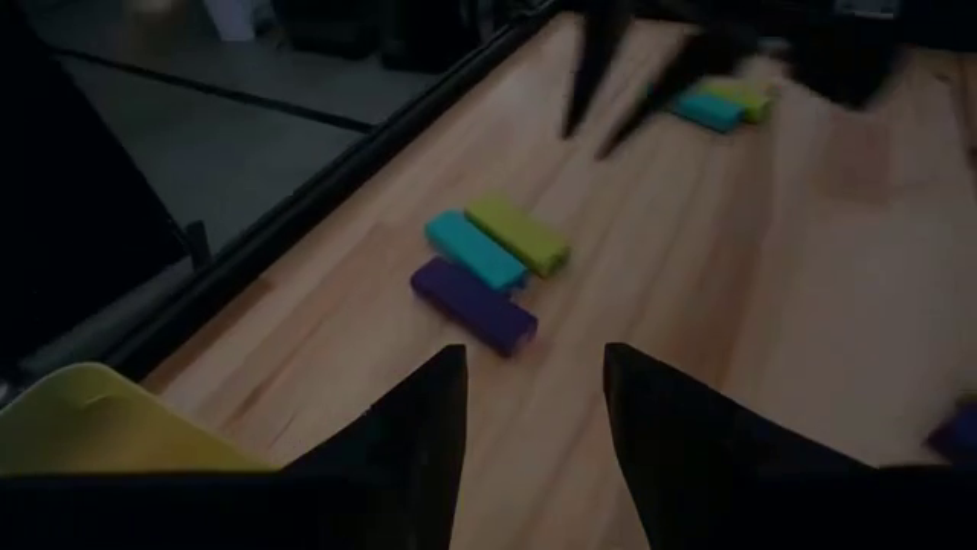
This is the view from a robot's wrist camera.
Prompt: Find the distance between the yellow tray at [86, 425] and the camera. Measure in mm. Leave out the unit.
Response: 210

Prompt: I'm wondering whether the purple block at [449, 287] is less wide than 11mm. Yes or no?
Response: no

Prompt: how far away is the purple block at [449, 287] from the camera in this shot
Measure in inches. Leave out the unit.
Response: 10.9

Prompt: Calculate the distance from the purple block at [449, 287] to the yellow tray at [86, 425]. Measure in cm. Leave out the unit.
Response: 17.5

